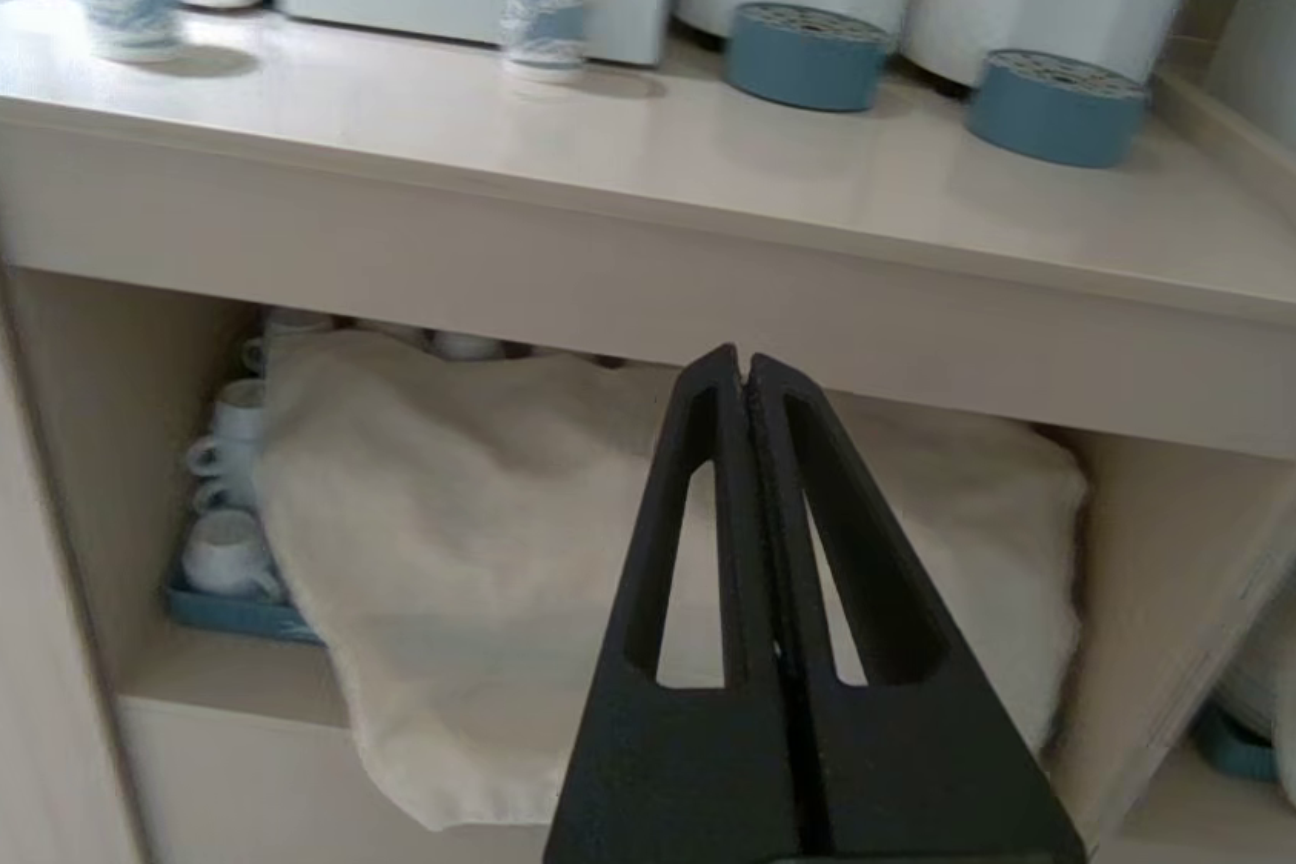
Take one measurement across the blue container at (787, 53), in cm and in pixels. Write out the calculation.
Real span ~ 11.4 cm
Endpoints: (729, 40), (880, 75)
Apparent span = sqrt((880 - 729)**2 + (75 - 40)**2) = 155 px
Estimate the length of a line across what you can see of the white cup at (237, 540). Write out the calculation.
Real span ~ 7.2 cm
Endpoints: (230, 595), (241, 511)
Apparent span = sqrt((241 - 230)**2 + (595 - 511)**2) = 85 px
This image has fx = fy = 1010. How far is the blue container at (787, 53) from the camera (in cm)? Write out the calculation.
Distance = focal length * real span / apparent span = 1010 * 11.4 / 155 = 74.3 cm
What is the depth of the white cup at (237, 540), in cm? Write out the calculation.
Distance = focal length * real span / apparent span = 1010 * 7.2 / 85 = 85.6 cm
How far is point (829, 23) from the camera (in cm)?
77.3
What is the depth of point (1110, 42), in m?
0.767
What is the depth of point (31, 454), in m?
0.659
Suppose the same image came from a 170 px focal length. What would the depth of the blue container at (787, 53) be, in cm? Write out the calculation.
Distance = focal length * real span / apparent span = 170 * 11.4 / 155 = 12.5 cm
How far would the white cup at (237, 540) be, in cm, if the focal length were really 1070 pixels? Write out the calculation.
Distance = focal length * real span / apparent span = 1070 * 7.2 / 85 = 90.6 cm
